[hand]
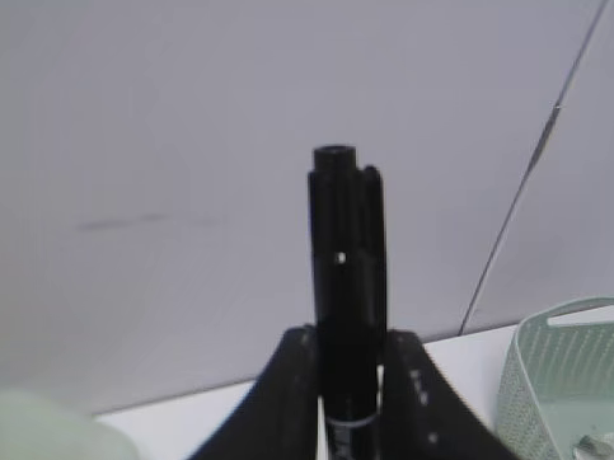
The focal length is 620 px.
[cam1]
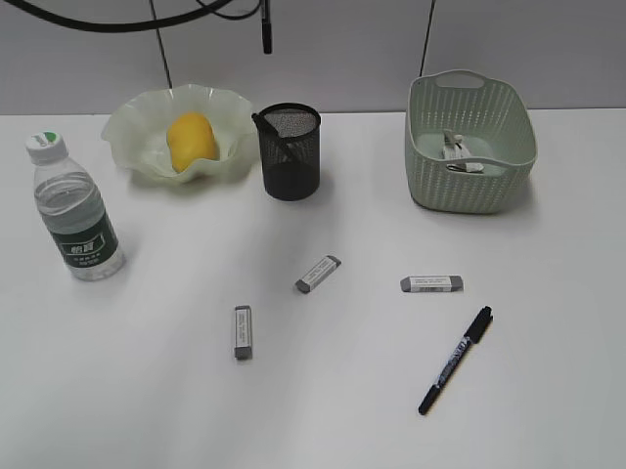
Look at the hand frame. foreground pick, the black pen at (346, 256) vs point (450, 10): the black pen at (346, 256)
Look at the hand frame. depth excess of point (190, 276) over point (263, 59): 0.083 metres
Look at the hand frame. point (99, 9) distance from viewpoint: 0.263 metres
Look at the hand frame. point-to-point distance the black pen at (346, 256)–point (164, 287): 0.291 metres
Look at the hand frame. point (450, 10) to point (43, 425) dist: 0.321 metres
